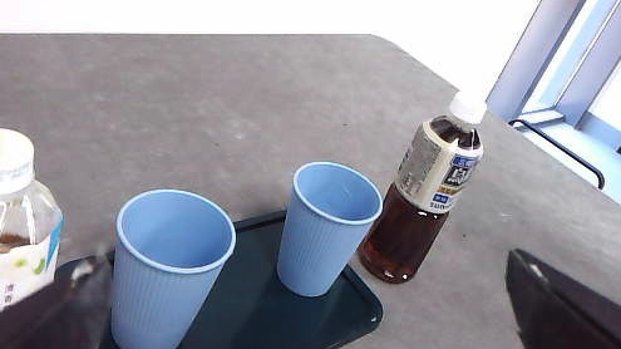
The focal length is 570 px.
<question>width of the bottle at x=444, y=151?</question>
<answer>6.0 centimetres</answer>
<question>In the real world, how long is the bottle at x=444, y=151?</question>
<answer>21.4 centimetres</answer>
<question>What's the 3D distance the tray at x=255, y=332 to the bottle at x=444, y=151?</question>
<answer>23.2 centimetres</answer>
